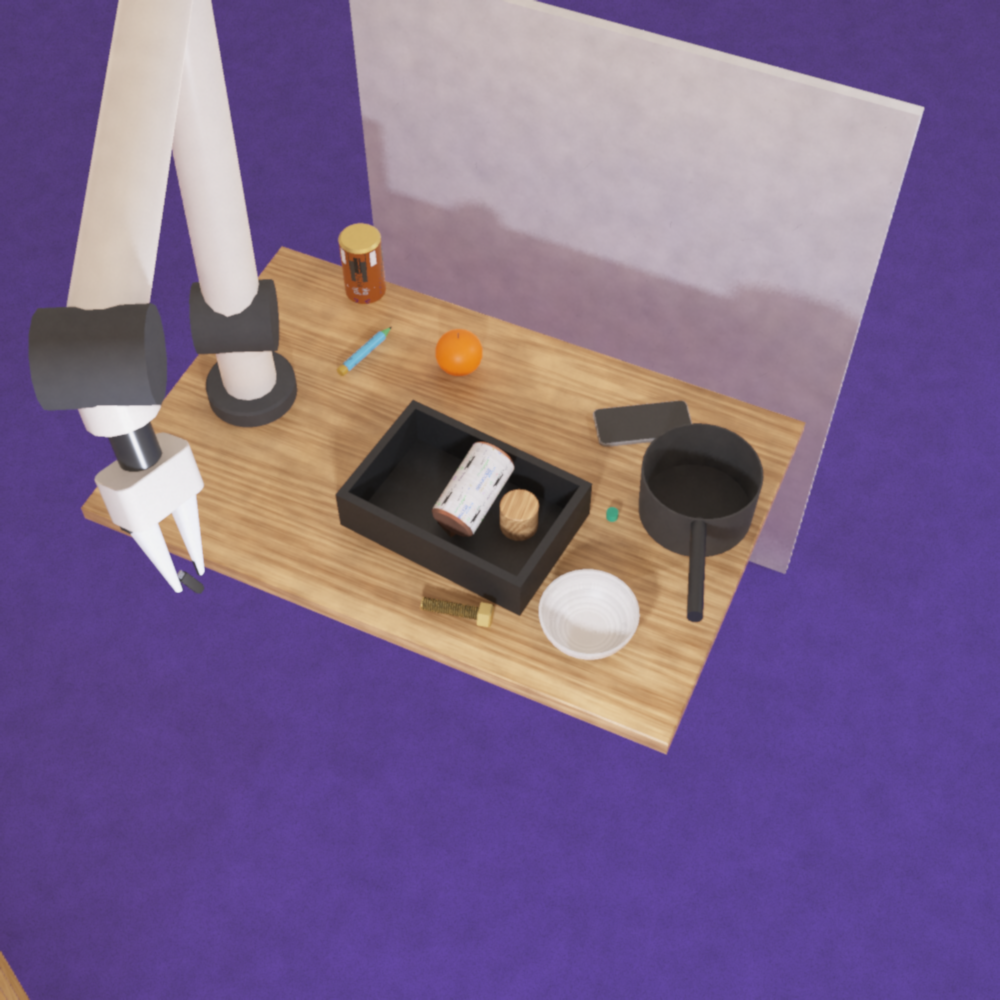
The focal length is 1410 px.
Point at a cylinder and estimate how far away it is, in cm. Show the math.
Pixel: (519, 515)
Opposite edges: (519, 490), (519, 540)
Span in pixels = 540 - 490 = 50 px
True span ≈ 7.1 cm
Distance from the camera = focal length * true span / span in pixels = 1410 * 7.1 / 50 = 200.2 cm
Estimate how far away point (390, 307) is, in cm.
228.2
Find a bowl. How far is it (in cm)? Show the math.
Pixel: (588, 614)
Opposite edges: (539, 614), (638, 614)
Span in pixels = 638 - 539 = 99 px
True span ≈ 13.4 cm
Distance from the camera = focal length * true span / span in pixels = 1410 * 13.4 / 99 = 190.8 cm
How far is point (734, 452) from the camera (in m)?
2.034
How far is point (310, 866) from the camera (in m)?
2.643
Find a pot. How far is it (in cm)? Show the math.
Pixel: (700, 488)
Opposite edges: (638, 504), (744, 535)
Span in pixels = sqrt((744 - 638)^2 + (535 - 504)^2) = 110 px
True span ≈ 15.5 cm
Distance from the camera = focal length * true span / span in pixels = 1410 * 15.5 / 110 = 198.7 cm
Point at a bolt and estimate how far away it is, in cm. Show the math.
Pixel: (460, 610)
Opposite edges: (421, 604), (492, 616)
Span in pixels = sqrt((492 - 421)^2 + (616 - 604)^2) = 72 px
True span ≈ 10.0 cm
Distance from the camera = focal length * true span / span in pixels = 1410 * 10.0 / 72 = 195.8 cm
